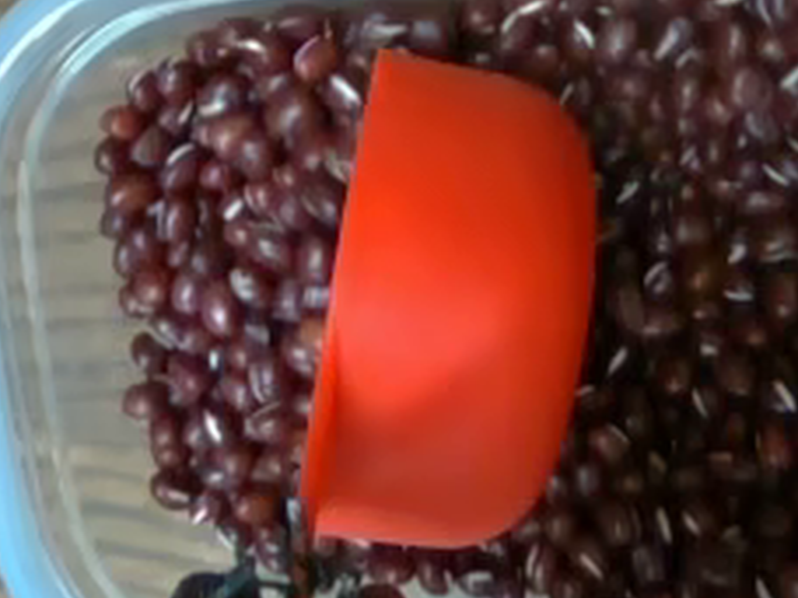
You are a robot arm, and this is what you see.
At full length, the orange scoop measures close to six centimetres.
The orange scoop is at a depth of twelve centimetres.
